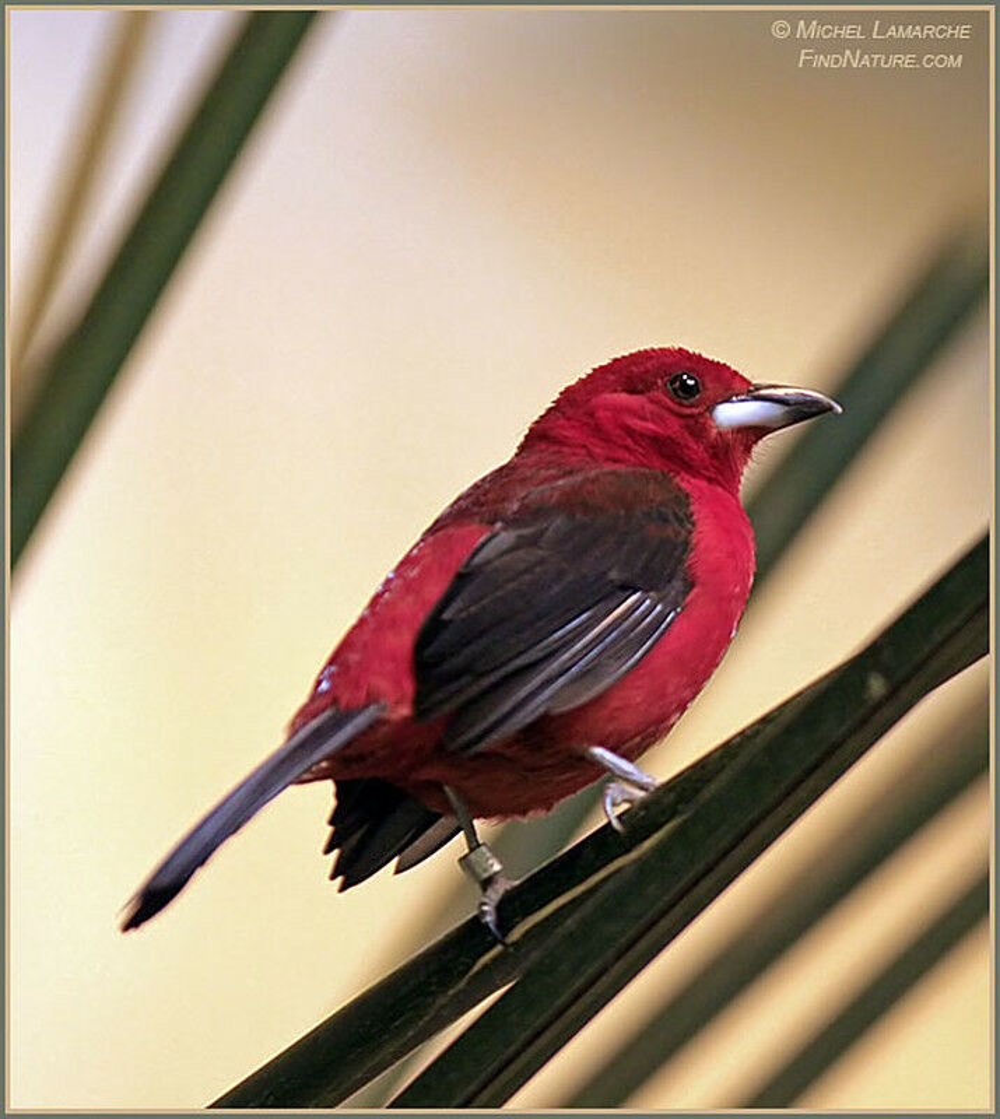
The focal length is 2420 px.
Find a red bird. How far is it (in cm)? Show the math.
Position in the image: (532, 628)
Edges: (134, 925), (772, 388)
Size in the image = √((772 − 134)² + (925 − 388)²) = 834 px
Actual size ≈ 15.2 cm
Depth = focal length × actual size / size in the image = 2420 × 15.2 / 834 = 44.1 cm
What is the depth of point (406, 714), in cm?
41.3
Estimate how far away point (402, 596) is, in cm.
43.0
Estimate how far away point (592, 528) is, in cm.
45.2
